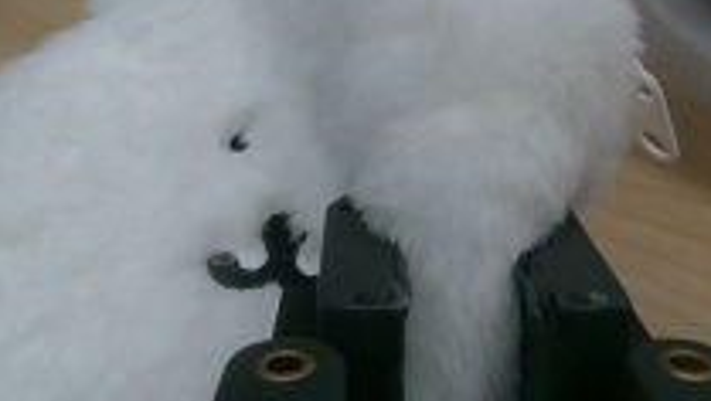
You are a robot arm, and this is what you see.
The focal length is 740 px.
What is the distance between the camera and point x=593, y=317? In centimetres, please. Roughly is fine. Digits only.

7

In terms of distance from the camera, does point x=675, y=273 exceed point x=515, y=39?

yep

I'm trying to figure out if point x=705, y=297 or point x=525, y=222 is closer to the camera. Which?

point x=525, y=222

Please report the distance between the lens and point x=569, y=73. In centimetres, please. Roughly is fine. Digits only.

9

How far is it from point x=525, y=222 over to point x=147, y=324? In centimetres, please. Roughly is fine. Digits only.

5

What's the z-distance of point x=147, y=324 from the camera? In centimetres, please. Roughly is fine. Digits only.

10

